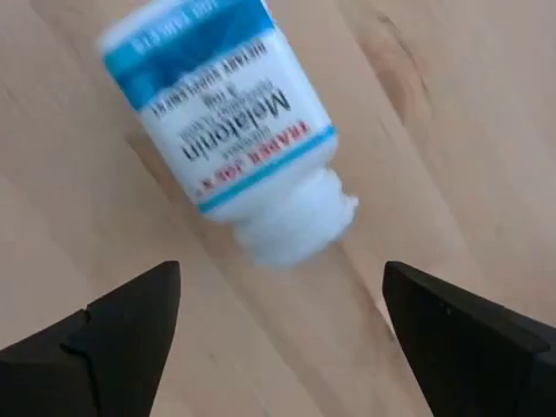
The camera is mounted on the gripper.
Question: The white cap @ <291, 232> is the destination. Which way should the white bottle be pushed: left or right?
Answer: right

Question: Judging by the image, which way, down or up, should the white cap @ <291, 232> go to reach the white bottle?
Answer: up

